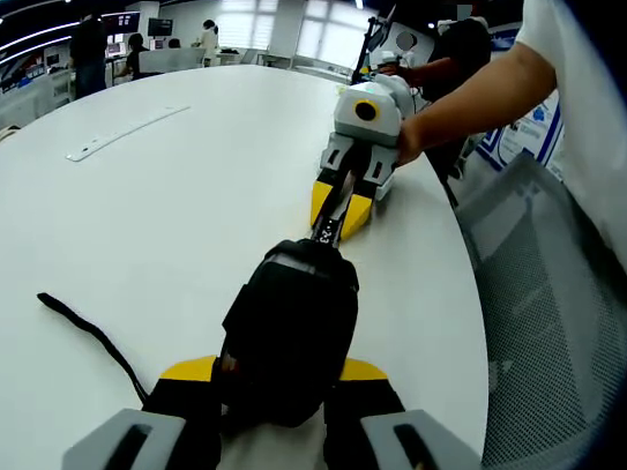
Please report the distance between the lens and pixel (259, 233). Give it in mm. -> 213 mm or so.
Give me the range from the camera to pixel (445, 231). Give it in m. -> I'd say 0.321 m.
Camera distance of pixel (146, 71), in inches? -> It's 43.7 in away.
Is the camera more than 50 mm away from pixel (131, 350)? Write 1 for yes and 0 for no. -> 1
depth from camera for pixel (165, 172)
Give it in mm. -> The depth is 245 mm.
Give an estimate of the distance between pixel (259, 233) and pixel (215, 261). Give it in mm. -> Straight line: 50 mm.
